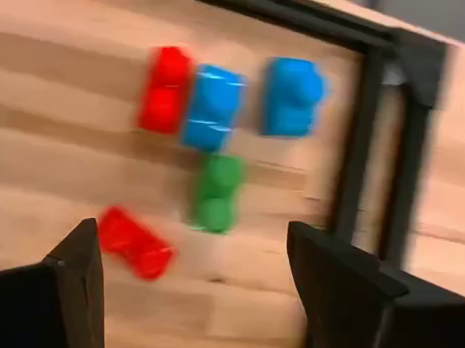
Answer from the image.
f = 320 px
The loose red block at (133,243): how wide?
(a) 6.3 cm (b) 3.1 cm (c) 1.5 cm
b
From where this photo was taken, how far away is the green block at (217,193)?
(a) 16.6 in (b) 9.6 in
b
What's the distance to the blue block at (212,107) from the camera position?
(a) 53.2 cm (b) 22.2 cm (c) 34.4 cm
b
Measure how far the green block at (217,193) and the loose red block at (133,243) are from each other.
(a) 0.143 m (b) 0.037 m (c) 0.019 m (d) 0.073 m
d
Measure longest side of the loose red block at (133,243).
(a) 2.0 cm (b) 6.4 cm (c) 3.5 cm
b
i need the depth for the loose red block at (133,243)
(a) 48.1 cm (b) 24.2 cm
b
